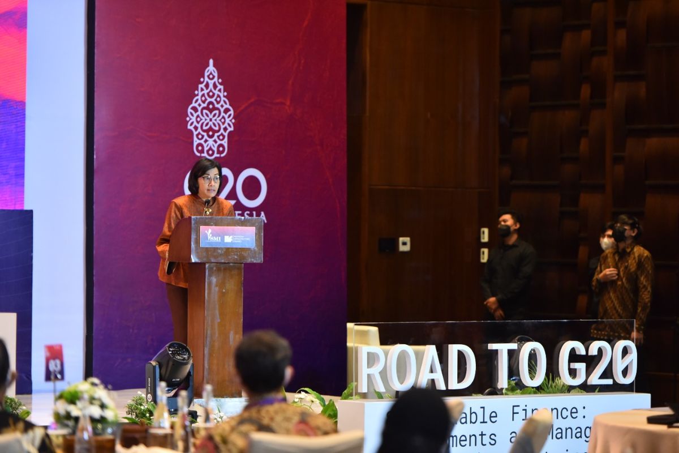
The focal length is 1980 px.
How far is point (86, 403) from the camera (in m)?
5.697
